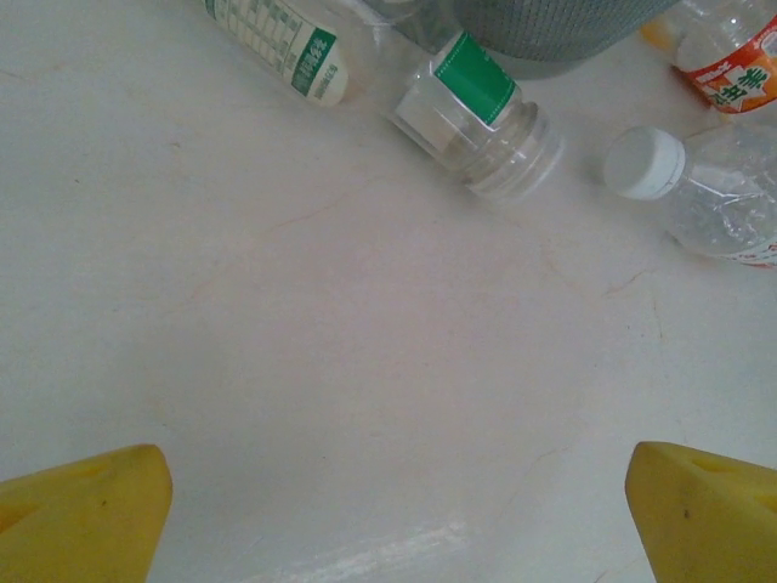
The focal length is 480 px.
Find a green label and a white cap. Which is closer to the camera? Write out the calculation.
Green label: pixel (468, 72), depth: about 16.1 cm
White cap: pixel (646, 158), depth: about 20.7 cm
Comparison: 16.1 < 20.7
Closer to the camera: green label
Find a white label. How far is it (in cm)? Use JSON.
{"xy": [298, 47], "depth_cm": 15.1}
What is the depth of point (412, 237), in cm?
20.2
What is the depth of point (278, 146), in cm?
18.4
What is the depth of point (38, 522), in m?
0.064
